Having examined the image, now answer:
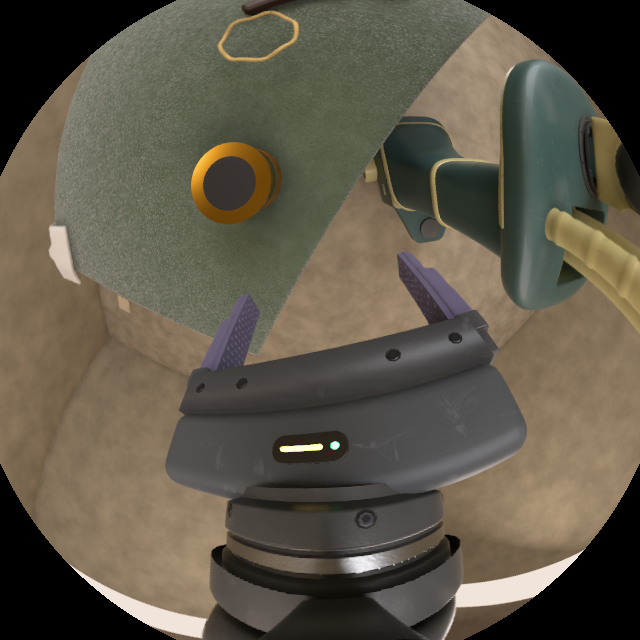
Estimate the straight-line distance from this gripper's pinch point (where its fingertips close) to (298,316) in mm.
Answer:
1322

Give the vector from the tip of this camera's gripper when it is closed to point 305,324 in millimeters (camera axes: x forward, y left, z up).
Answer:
(1360, 106, -58)

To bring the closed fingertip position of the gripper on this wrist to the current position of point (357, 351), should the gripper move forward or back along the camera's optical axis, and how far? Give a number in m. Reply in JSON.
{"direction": "back", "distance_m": 0.086}

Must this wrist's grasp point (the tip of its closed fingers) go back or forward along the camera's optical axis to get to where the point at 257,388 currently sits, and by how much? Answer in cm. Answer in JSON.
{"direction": "back", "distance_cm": 8.7}

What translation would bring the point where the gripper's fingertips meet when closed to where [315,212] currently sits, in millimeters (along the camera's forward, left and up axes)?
(236, 11, 190)

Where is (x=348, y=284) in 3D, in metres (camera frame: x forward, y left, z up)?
(1.310, -0.179, 0.224)

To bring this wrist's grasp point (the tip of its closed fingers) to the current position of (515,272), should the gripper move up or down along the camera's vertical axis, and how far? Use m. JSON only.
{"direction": "up", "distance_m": 0.041}

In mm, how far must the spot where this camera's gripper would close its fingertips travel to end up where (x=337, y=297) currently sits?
1231

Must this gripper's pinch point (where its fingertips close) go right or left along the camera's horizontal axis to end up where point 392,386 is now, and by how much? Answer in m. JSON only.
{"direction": "right", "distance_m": 0.016}

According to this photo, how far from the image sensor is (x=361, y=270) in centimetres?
124.8

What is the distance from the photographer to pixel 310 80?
0.206m

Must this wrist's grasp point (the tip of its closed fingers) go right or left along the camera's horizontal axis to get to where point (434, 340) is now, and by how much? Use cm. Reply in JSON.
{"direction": "right", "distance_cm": 3.2}

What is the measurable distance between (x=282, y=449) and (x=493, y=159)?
5.340 feet

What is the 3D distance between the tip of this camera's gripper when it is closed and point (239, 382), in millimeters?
100

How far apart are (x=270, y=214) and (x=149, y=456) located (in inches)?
84.56

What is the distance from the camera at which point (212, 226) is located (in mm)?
391

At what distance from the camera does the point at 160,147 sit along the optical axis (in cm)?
25.2

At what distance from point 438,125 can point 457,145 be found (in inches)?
15.74

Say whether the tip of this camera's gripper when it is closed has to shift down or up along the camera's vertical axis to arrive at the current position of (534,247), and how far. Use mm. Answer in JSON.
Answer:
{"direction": "up", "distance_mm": 67}

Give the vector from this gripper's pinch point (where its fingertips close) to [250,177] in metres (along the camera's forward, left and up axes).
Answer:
(0.102, 0.106, 0.185)
